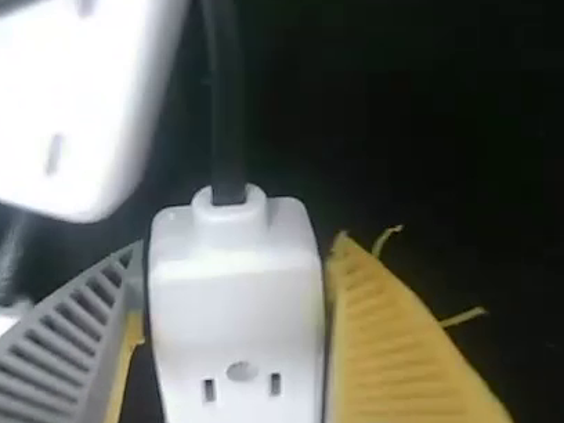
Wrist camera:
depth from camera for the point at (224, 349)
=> approx. 11.0cm
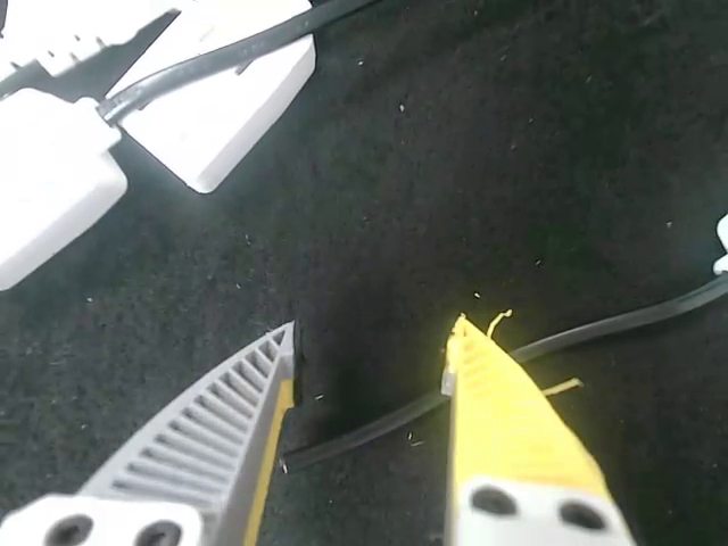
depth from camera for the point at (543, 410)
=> approx. 9.1cm
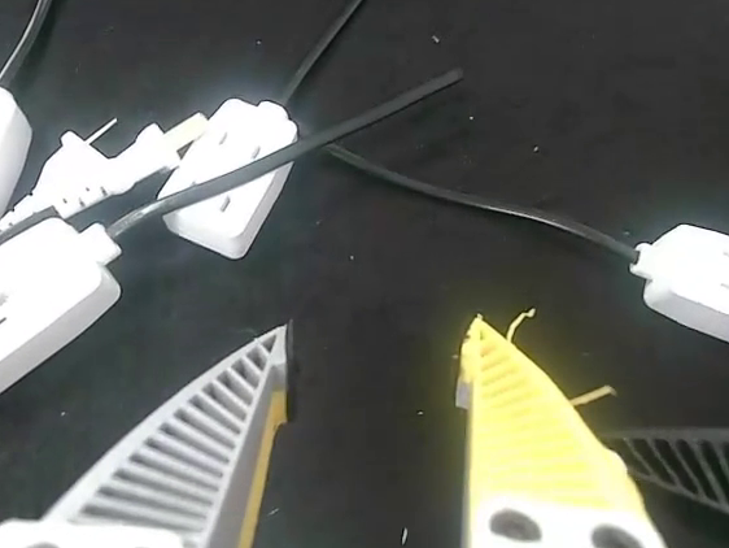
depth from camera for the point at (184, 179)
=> approx. 18.8cm
